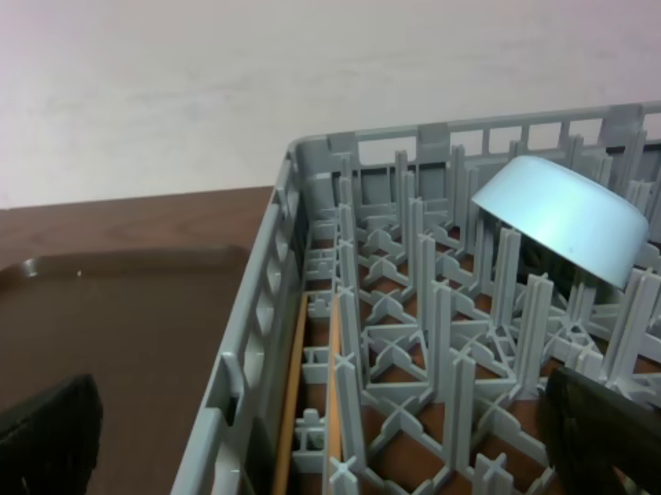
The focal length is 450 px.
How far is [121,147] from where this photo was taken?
1.999 ft

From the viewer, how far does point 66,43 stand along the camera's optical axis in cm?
53.9

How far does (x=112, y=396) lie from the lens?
320 mm

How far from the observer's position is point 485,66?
54.5 centimetres

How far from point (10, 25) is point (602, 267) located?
679mm

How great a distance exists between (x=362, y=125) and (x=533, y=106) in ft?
0.70

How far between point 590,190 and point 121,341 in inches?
14.62

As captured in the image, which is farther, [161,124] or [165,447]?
[161,124]

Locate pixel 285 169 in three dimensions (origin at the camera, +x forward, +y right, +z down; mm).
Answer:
(403, -41, -70)

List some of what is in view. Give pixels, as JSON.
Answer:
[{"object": "rack", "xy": [269, 275]}]

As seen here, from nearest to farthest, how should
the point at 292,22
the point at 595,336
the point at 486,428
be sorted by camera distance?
the point at 486,428, the point at 595,336, the point at 292,22

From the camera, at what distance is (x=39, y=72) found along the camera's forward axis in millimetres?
558

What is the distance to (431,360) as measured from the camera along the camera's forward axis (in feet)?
0.89

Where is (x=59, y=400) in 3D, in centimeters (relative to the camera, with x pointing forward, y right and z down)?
(8.0, -5.0, 2.8)

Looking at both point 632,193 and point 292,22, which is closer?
point 632,193

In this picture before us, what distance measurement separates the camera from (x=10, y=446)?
0.07 metres

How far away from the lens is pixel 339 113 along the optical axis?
579 mm

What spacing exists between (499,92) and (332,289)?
358 millimetres
